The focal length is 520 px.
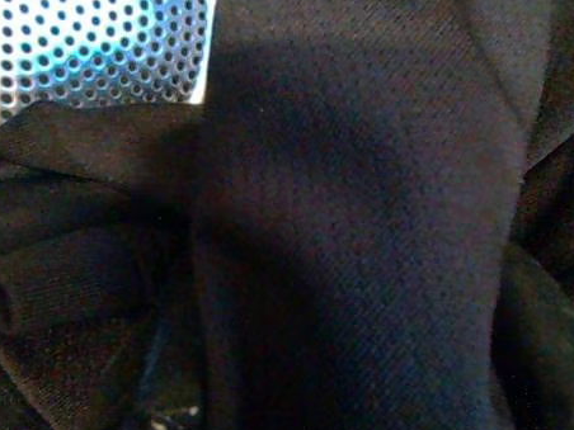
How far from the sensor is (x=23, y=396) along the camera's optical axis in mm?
90

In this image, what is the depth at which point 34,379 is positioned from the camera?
3.40 inches

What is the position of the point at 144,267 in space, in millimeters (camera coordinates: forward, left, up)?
(90, 25, -9)

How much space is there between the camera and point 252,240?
61 mm

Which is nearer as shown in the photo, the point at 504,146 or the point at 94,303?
the point at 504,146

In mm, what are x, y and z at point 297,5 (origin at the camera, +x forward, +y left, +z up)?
(63, -1, 26)

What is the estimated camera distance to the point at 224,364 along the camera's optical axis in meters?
0.062

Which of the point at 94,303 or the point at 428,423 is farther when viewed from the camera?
the point at 94,303

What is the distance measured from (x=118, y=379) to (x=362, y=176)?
0.039 metres

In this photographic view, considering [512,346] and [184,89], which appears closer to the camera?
[512,346]

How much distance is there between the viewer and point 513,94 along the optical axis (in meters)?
0.064

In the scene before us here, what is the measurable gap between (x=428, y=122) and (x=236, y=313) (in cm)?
3.1

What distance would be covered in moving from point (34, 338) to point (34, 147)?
0.127 feet

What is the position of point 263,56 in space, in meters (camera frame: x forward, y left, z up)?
(0.063, 0.003, 0.019)

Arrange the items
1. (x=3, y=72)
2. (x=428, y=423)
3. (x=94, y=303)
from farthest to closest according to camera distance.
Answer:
(x=3, y=72) → (x=94, y=303) → (x=428, y=423)

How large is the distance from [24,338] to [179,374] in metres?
0.042

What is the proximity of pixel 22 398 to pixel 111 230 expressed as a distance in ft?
0.106

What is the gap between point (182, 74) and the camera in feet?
1.524

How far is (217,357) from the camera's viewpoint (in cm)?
6.2

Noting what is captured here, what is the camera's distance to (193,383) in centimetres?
6.1

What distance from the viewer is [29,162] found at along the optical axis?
10.7 cm

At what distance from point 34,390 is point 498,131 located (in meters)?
0.081

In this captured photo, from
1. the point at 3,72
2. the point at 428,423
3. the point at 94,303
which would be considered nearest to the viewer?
the point at 428,423
